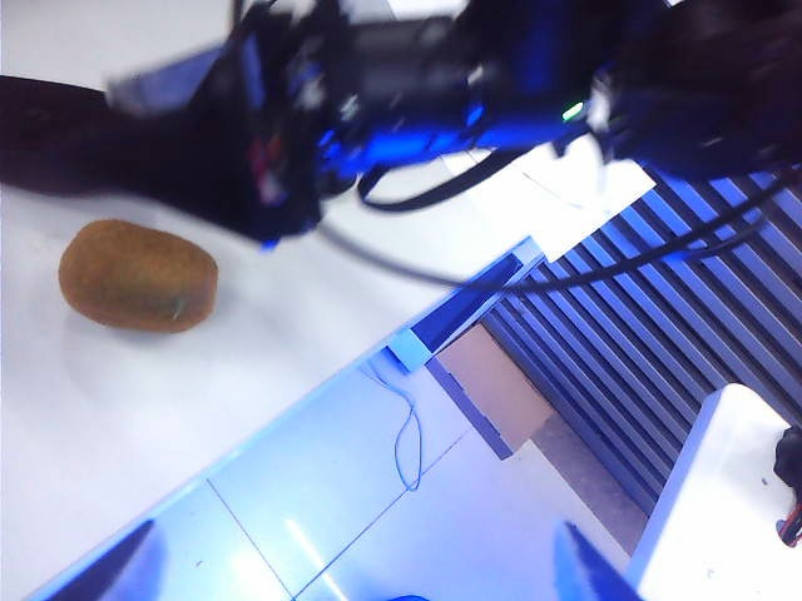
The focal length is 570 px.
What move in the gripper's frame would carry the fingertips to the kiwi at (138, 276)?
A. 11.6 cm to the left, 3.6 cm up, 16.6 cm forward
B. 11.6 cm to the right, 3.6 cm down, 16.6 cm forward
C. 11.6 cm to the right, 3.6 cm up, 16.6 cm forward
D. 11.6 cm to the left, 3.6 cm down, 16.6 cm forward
D.
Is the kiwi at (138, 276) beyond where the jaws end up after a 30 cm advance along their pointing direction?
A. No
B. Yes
A.
